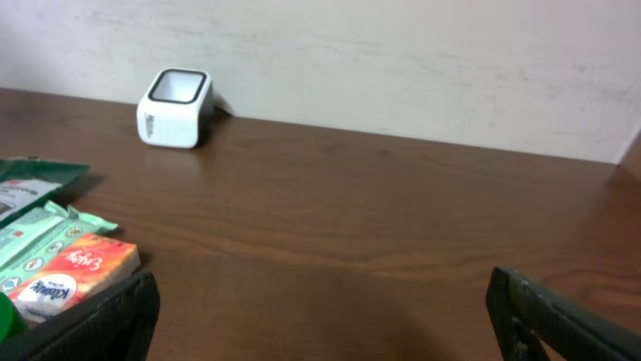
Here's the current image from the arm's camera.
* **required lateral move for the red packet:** left
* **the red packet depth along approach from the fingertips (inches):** 5
